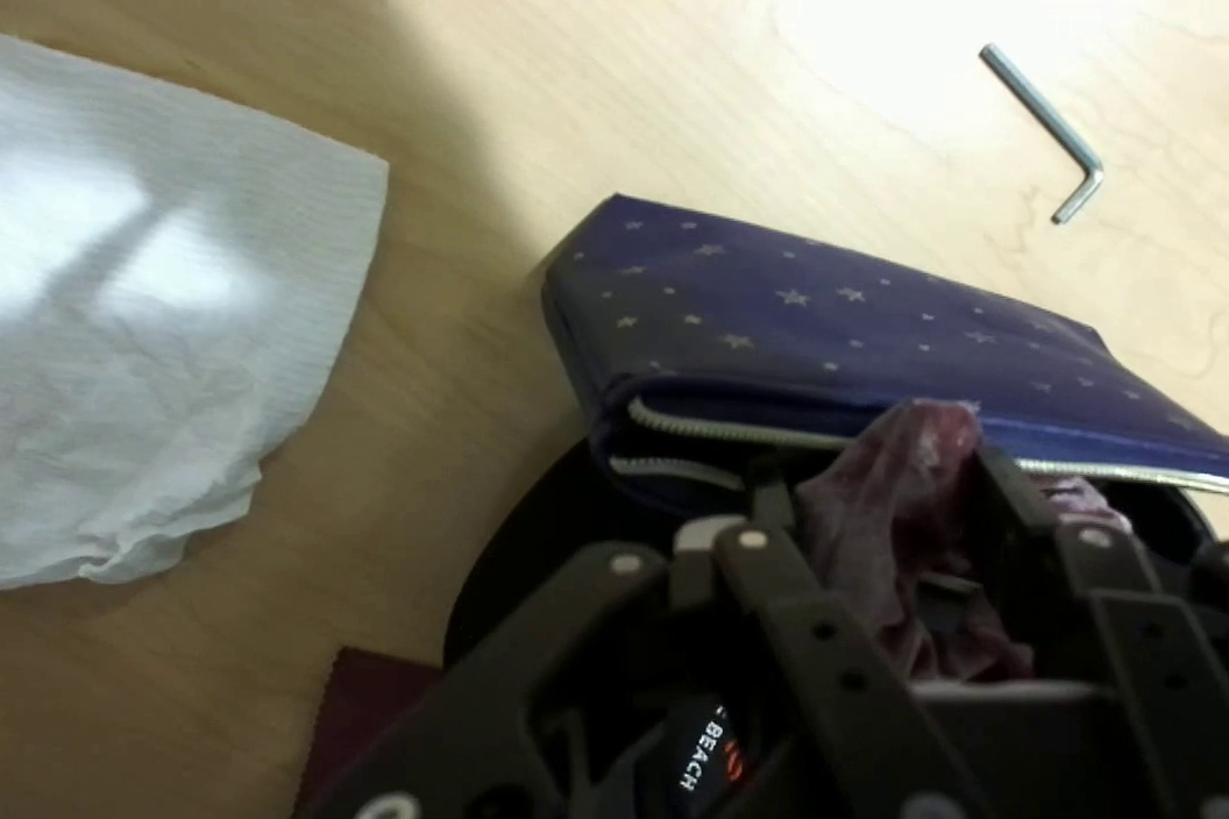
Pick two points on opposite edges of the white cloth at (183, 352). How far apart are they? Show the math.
Physical size: about 14.3 cm
Edge pixels: (183, 87), (183, 553)
Size in the image = 553 - 87 = 466 px
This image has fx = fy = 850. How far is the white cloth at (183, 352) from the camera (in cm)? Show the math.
Distance = focal length * physical size / size in the image = 850 * 14.3 / 466 = 26.1 cm
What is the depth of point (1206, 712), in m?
0.09
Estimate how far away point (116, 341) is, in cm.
25.9
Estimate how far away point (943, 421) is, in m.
0.16
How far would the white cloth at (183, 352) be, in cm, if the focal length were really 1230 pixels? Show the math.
Distance = focal length * physical size / size in the image = 1230 * 14.3 / 466 = 37.7 cm
